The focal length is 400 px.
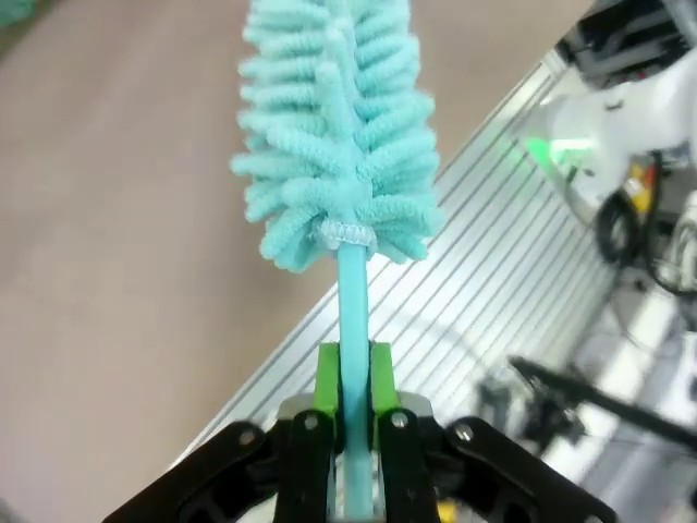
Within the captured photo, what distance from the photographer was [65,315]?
325 mm

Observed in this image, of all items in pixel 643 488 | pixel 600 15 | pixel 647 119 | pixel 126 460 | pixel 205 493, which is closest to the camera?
pixel 205 493

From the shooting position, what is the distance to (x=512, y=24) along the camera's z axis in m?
0.444

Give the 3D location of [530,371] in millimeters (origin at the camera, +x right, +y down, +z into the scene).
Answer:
(249, 141, 489)

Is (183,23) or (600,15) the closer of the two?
(183,23)

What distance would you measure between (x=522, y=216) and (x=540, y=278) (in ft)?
0.395

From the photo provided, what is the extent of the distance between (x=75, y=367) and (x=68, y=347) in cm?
2.3

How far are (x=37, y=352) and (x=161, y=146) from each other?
25.3 centimetres

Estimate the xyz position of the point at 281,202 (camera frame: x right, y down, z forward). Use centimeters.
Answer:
(-2.3, -2.3, 13.6)

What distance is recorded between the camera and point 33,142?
0.297 metres

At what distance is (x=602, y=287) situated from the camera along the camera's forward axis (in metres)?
0.712

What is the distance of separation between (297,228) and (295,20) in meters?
0.082

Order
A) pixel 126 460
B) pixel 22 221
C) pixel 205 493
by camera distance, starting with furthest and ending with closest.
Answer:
pixel 126 460 → pixel 22 221 → pixel 205 493

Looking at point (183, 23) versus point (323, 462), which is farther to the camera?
point (183, 23)

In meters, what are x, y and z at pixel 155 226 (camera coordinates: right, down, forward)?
(-0.185, -0.040, 0.348)

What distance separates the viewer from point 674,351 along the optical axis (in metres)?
0.676

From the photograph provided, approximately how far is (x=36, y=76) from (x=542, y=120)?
760 mm

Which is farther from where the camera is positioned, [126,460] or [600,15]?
[600,15]

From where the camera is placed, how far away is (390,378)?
0.434 ft

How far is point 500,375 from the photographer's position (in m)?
0.652

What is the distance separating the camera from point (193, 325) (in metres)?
0.367

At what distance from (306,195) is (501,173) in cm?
57.5

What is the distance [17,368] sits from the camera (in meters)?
0.309
